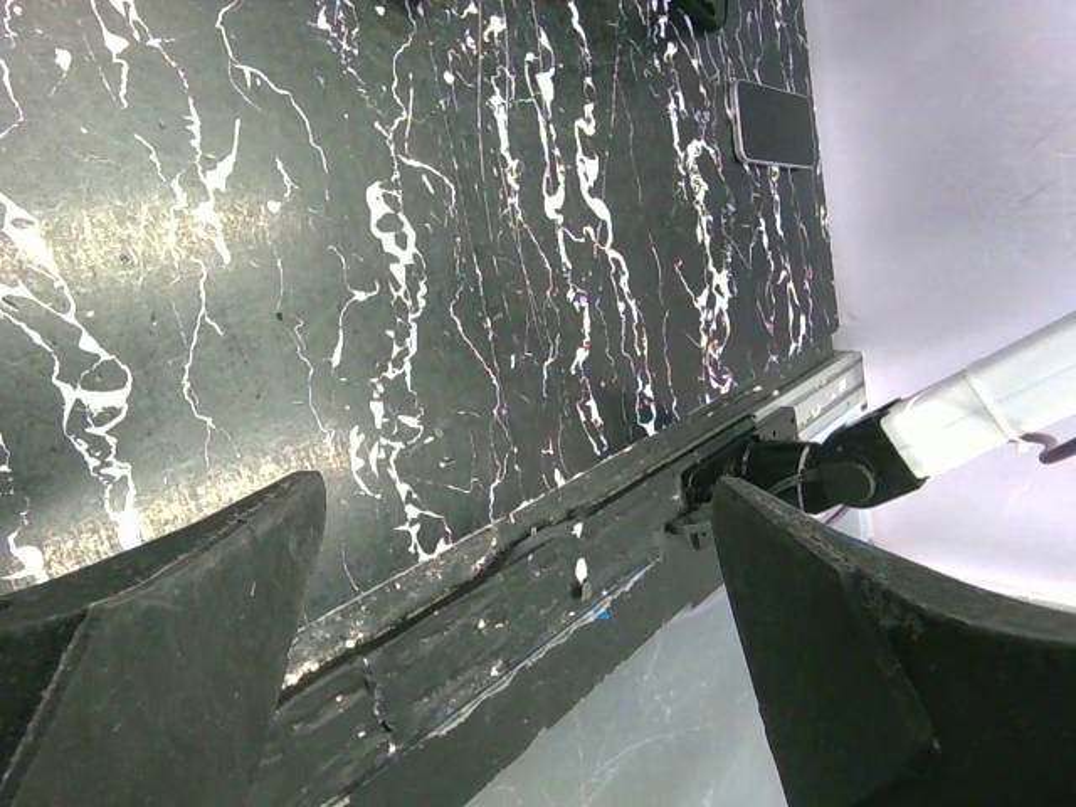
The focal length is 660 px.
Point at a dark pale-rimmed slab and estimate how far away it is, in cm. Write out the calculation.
Pixel: (775, 123)
Opposite edges: (772, 88), (772, 165)
Apparent span = 165 − 88 = 77 px
True span ≈ 7.6 cm
Depth = focal length × true span ÷ apparent span = 660 × 7.6 ÷ 77 = 65.1 cm
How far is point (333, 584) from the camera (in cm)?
32.7
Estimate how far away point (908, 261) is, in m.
0.700
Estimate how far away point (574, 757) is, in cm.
45.2
